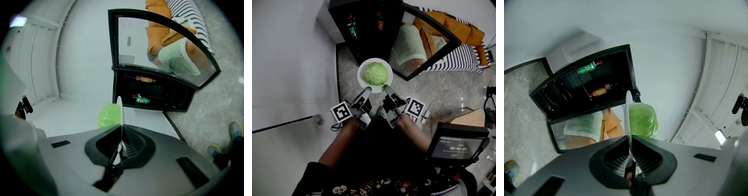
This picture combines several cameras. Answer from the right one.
Relative to the camera, the surface at (588, 151) sits at a depth of 5.1 cm.
Measured from the camera, the surface at (636, 138) is 8.6 cm away.
In camera coordinates, the surface at (661, 144) has a depth of 6.4 cm.
Seen from the camera, the surface at (639, 141) lies at a depth of 7.6 cm.
The surface at (661, 144) and the surface at (639, 141) sit about 2.5 cm from each other.
